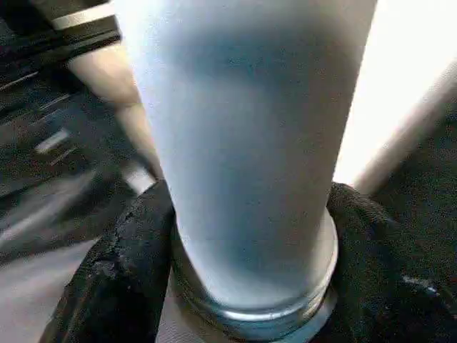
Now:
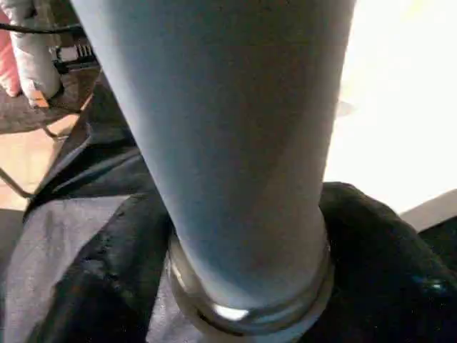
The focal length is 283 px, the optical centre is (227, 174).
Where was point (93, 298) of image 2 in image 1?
on the gripper
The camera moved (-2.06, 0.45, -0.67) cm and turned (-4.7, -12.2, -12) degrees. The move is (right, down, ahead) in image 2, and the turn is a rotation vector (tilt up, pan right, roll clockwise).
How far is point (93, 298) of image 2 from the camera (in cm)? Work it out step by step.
In image 1: it moves with the camera, so can't triangulate
Estimated depth ≈ 5.8 cm
